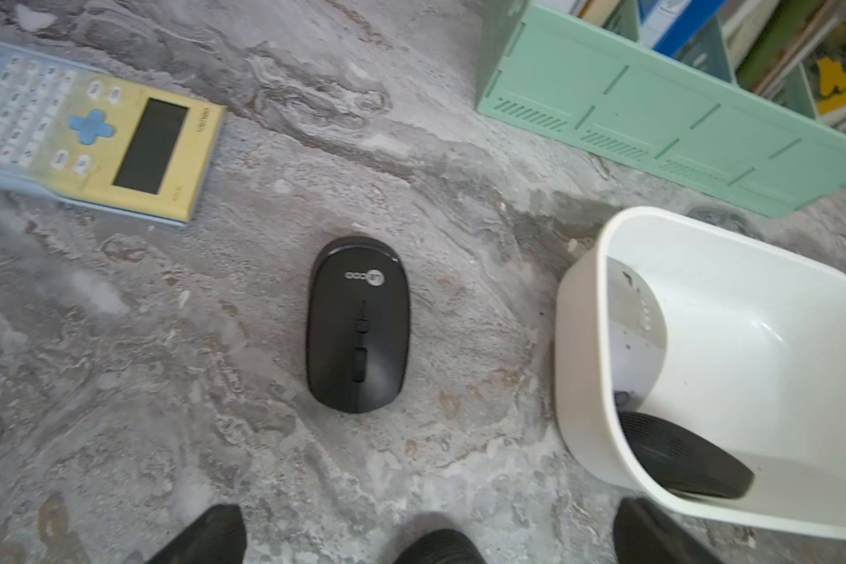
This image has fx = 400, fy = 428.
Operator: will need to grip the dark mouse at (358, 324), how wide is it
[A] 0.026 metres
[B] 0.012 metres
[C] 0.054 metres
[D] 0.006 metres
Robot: [C]
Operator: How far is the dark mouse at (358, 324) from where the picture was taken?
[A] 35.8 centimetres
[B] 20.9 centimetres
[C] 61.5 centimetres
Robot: [B]
